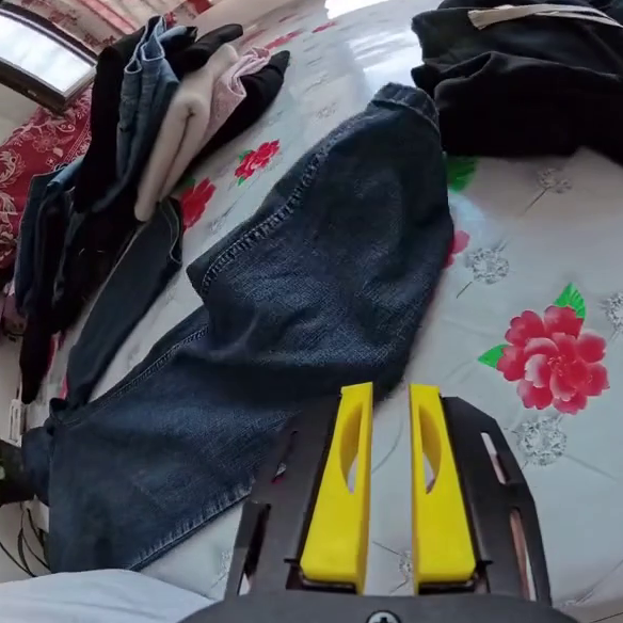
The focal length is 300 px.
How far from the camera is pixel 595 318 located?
0.151 m

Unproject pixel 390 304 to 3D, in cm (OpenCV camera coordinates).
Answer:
(5.6, -0.6, 21.0)

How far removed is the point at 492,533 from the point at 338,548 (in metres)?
0.037

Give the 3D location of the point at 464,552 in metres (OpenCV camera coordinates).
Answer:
(0.032, 0.051, 0.044)

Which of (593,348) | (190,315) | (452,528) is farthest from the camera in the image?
(190,315)

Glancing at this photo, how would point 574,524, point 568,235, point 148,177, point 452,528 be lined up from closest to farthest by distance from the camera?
point 452,528
point 574,524
point 568,235
point 148,177

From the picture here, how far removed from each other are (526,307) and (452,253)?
73 millimetres

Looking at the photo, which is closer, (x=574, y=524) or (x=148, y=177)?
(x=574, y=524)

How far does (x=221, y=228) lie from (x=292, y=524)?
1.333ft

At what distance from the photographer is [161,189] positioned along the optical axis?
54.0 centimetres

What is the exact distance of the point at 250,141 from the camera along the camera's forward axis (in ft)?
1.599

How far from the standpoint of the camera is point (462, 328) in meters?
0.199

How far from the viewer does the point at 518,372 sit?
166 mm

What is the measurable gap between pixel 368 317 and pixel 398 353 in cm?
3.4

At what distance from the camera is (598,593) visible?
70 millimetres

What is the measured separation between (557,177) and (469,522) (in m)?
0.295

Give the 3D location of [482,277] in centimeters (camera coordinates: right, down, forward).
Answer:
(12.6, -3.1, 20.5)

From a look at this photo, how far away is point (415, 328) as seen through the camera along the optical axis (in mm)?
208

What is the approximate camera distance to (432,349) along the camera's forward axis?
8.03 inches

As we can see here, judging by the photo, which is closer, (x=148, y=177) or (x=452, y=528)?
(x=452, y=528)

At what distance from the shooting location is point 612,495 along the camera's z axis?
9.8 centimetres

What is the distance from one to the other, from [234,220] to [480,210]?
0.299 meters

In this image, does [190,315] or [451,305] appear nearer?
[451,305]
